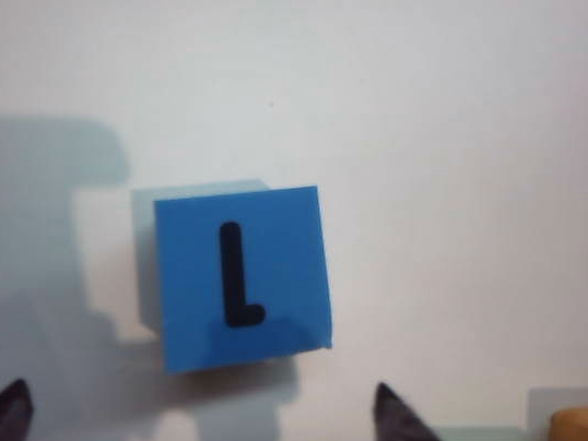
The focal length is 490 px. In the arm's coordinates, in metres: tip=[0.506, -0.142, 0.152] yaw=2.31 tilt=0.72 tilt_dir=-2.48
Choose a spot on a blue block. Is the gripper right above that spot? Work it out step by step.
Blue block: at (218, 325)
Spot straight below the gripper: (202, 368)
Gap right in the picture ≈ 0.004 m
Gap up in the picture ≈ 0.011 m
Picture right, in the arm's axes = (cos(yaw), sin(yaw)) = (cos(2.31), sin(2.31)) = (-0.674, 0.739)
Picture up, in the arm's axes = (-sin(yaw), cos(yaw)) = (-0.739, -0.674)
Move = gap right * picture right + gap up * picture up = 0.004 * (-0.674, 0.739) + 0.011 * (-0.739, -0.674) = (-0.011, -0.004) m
Goal = tip + move = (0.506, -0.142) + (-0.011, -0.004) = (0.495, -0.146) m
Distance to move = sqrt((-0.011)^2 + (-0.004)^2) = 0.012 m
Lined up (within 0.02 m)? 0.012 < 0.02, so yes
